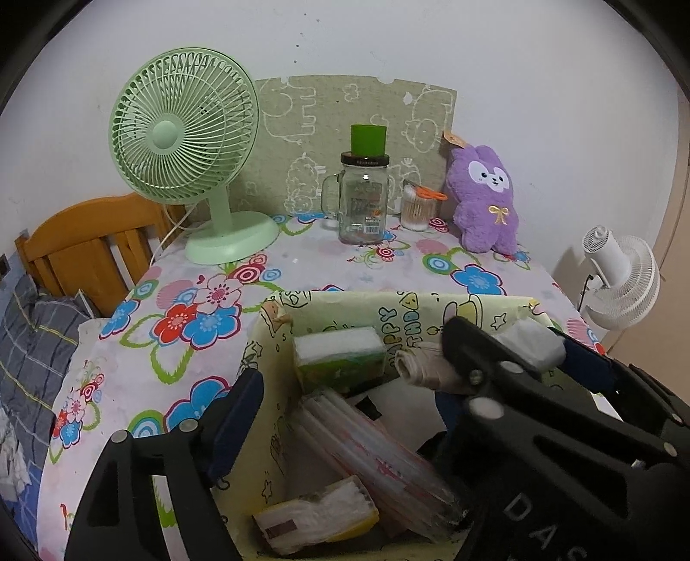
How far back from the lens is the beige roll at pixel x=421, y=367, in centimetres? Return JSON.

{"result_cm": 10.1}

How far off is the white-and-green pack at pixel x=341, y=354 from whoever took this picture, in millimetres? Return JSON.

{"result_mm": 150}

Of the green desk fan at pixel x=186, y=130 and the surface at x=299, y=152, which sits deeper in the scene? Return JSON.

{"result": "surface at x=299, y=152"}

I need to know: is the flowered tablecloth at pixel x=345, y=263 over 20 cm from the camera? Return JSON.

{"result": true}

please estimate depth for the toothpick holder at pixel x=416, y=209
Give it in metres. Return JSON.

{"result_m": 0.441}

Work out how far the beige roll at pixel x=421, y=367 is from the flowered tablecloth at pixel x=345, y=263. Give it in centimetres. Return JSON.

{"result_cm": 28.5}

